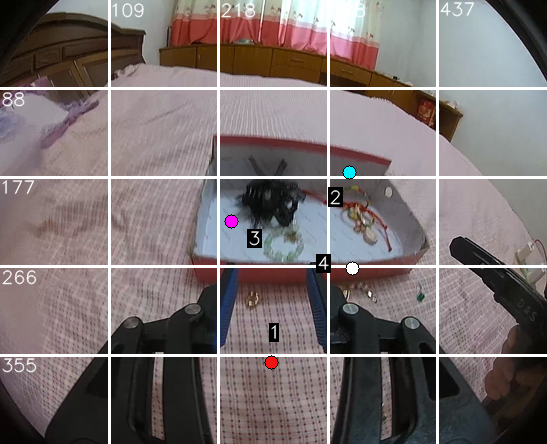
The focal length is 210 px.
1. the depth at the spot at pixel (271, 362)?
14.2 cm.
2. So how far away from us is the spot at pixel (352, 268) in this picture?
18.4 cm.
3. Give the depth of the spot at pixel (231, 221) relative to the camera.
25.5 cm.
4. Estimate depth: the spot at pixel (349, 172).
29.3 cm.
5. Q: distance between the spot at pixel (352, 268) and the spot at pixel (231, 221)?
15.1 cm.
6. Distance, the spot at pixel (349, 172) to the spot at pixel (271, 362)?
26.8 cm.
